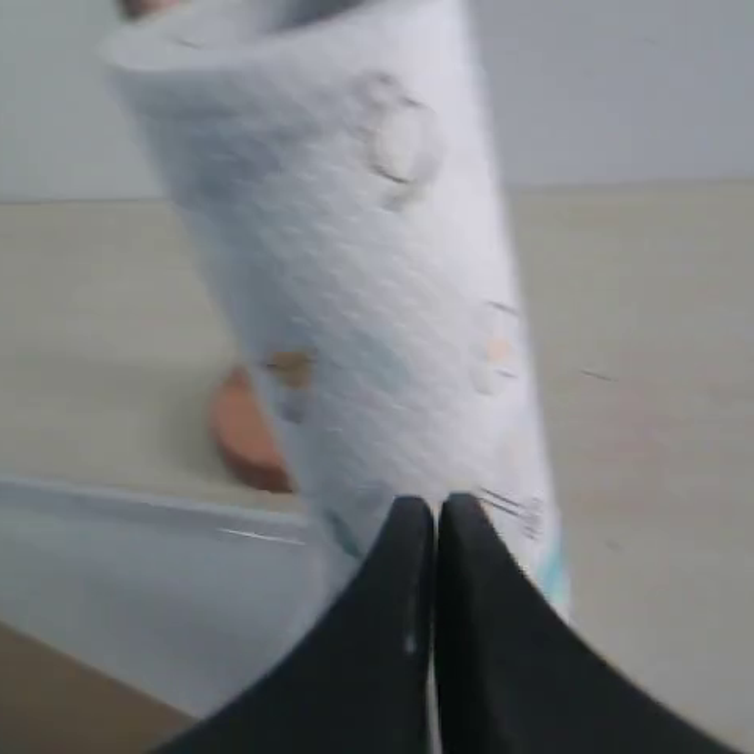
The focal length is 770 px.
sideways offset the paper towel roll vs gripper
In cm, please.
left 2.4

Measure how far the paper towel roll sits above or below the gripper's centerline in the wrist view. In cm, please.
up 5.8

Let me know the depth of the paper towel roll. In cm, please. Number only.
15.2

